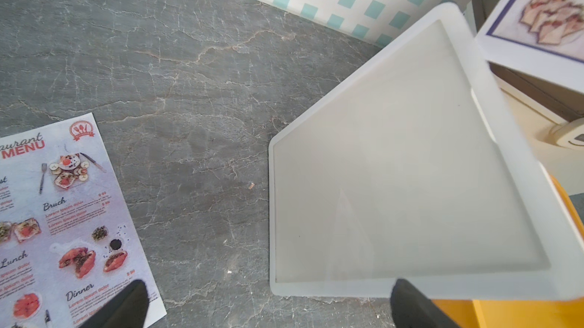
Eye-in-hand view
Need to know: does aligning with the pinkish Special Menu at <29, 247> require a leftward move of the jaws?
(a) Yes (b) No
-> (a)
